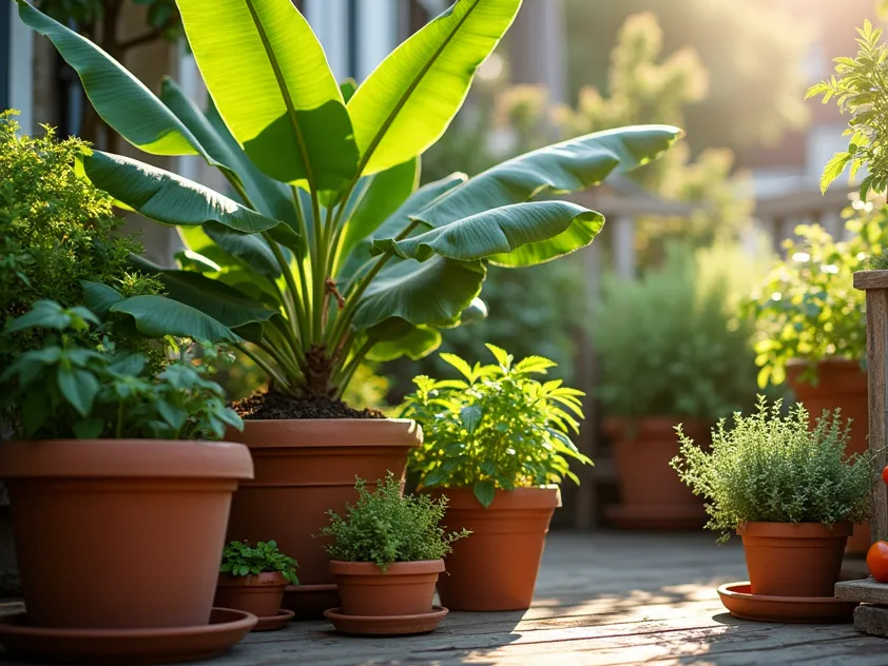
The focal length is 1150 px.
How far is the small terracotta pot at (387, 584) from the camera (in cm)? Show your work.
Edges: (331, 571), (444, 570)
Real size ≈ 28.3 cm
Size in pixels = √((444 − 331)² + (571 − 570)²) = 113 px
Distance from the camera = focal length × real size ÷ size in pixels = 1150 × 28.3 ÷ 113 = 288.0 cm
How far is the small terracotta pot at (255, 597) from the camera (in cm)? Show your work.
Edges: (215, 595), (283, 594)
Real size ≈ 17.5 cm
Size in pixels = √((283 − 215)² + (595 − 594)²) = 68 px
Distance from the camera = focal length × real size ÷ size in pixels = 1150 × 17.5 ÷ 68 = 296.0 cm
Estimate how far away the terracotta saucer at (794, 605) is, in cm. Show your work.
Edges: (717, 594), (852, 617)
Real size ≈ 36.5 cm
Size in pixels = √((852 − 717)² + (617 − 594)²) = 137 px
Distance from the camera = focal length × real size ÷ size in pixels = 1150 × 36.5 ÷ 137 = 306.4 cm
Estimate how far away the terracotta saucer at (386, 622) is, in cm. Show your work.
Edges: (325, 617), (447, 614)
Real size ≈ 30.4 cm
Size in pixels = √((447 − 325)² + (617 − 614)²) = 122 px
Distance from the camera = focal length × real size ÷ size in pixels = 1150 × 30.4 ÷ 122 = 286.6 cm
